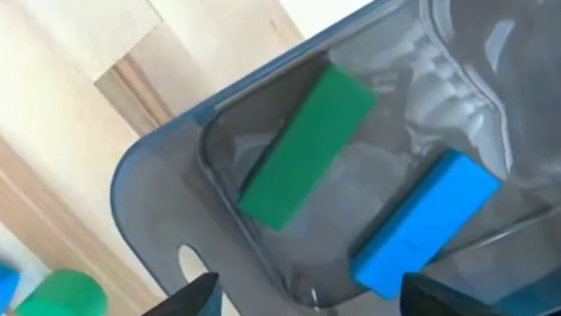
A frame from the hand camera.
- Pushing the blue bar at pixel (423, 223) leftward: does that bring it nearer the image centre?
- yes
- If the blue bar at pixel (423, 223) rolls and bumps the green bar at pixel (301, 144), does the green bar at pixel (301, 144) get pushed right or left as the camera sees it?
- left
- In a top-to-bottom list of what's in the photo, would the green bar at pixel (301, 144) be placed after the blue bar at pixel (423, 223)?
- no
